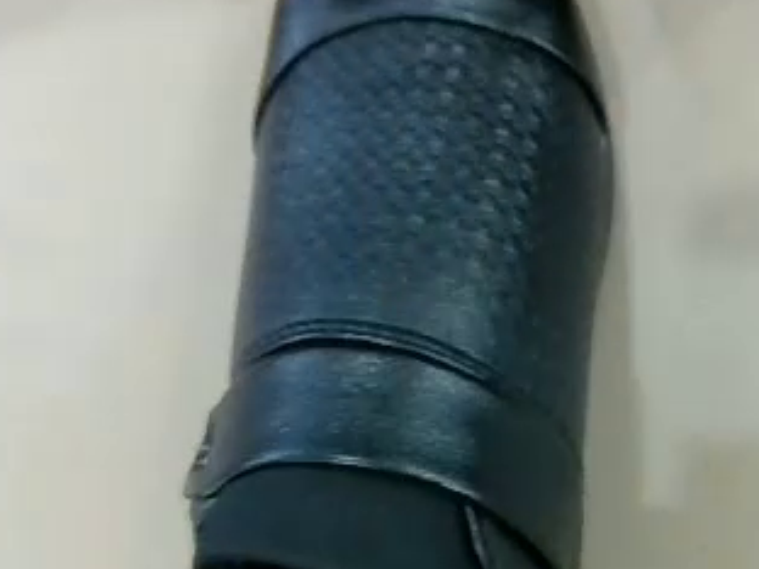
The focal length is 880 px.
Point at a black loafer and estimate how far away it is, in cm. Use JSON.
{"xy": [390, 460], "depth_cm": 12.2}
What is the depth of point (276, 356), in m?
0.136
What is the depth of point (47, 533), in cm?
26.9
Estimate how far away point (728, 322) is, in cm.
20.2
